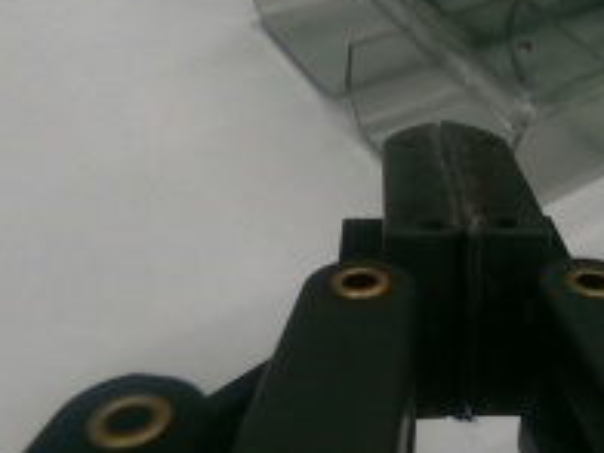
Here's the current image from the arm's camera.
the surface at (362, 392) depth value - 0.06 m
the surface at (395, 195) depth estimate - 0.09 m
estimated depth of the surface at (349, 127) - 0.20 m
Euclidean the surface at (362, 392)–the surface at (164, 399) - 0.02 m
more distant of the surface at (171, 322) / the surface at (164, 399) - the surface at (171, 322)
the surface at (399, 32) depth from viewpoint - 0.16 m
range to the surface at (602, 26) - 0.23 m
